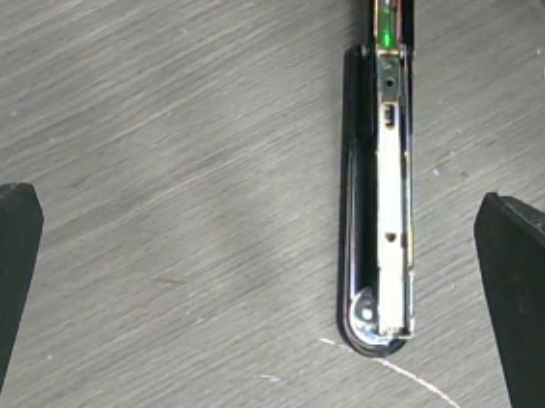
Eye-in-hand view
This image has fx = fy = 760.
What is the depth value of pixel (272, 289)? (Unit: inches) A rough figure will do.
About 15 inches
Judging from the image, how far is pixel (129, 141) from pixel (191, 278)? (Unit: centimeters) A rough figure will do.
About 7 centimeters
